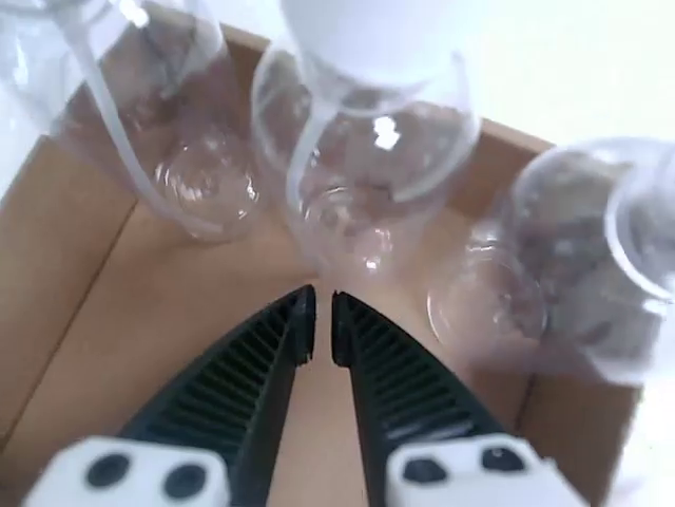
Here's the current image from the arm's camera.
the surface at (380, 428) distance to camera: 8.9 cm
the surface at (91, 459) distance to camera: 7.4 cm
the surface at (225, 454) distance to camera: 8.3 cm
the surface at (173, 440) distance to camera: 8.4 cm
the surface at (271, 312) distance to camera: 12.5 cm
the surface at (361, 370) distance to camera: 10.7 cm
